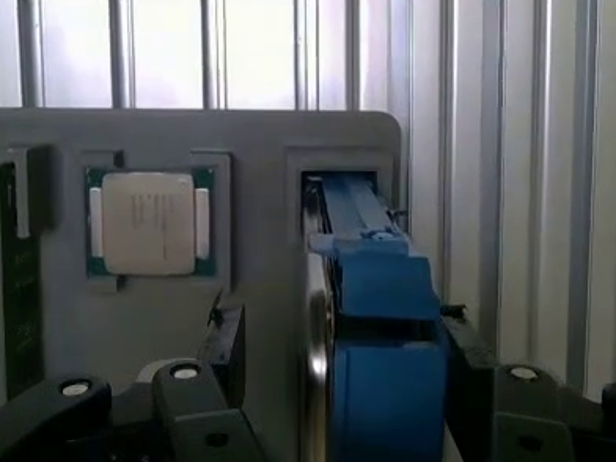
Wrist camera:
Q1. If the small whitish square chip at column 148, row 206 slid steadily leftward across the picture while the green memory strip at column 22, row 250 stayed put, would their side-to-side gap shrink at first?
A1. Yes.

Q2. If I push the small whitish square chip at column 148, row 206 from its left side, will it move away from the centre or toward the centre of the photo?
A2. Toward the centre.

